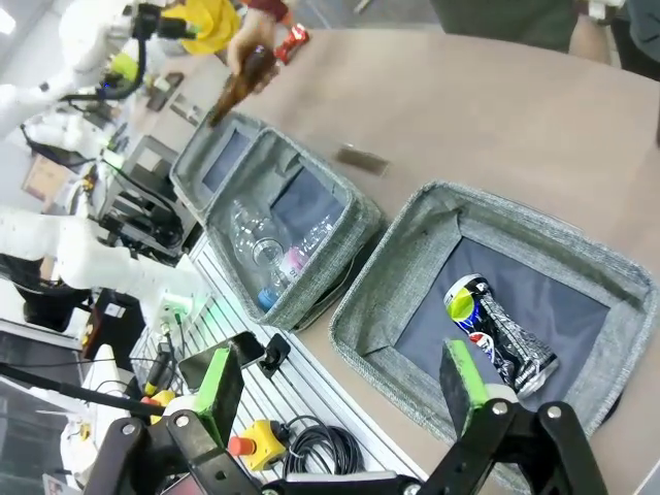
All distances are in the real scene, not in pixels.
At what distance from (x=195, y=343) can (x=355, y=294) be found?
65.6 cm

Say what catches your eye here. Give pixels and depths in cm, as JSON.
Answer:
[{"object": "dark can", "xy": [500, 331], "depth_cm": 32.4}]

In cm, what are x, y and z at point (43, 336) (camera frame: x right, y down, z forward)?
(-223.4, 63.8, 226.4)

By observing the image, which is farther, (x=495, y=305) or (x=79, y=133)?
(x=79, y=133)

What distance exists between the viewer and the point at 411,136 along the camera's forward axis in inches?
21.79

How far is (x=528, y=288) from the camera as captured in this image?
0.367 meters

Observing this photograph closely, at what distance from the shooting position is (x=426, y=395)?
389 mm

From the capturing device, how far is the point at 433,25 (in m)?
1.879

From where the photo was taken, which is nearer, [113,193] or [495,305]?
[495,305]

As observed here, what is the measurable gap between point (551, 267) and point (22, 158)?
3802mm

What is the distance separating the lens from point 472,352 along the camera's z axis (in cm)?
38.1

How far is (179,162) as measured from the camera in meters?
0.871

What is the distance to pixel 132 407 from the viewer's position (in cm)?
57.7

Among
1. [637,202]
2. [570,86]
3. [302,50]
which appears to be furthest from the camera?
[302,50]

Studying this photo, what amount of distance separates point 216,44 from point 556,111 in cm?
206.4

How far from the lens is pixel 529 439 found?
0.086 meters

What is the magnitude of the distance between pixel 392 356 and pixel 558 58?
49.8 centimetres

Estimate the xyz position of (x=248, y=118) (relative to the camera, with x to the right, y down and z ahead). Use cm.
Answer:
(-17.5, -29.0, 74.8)
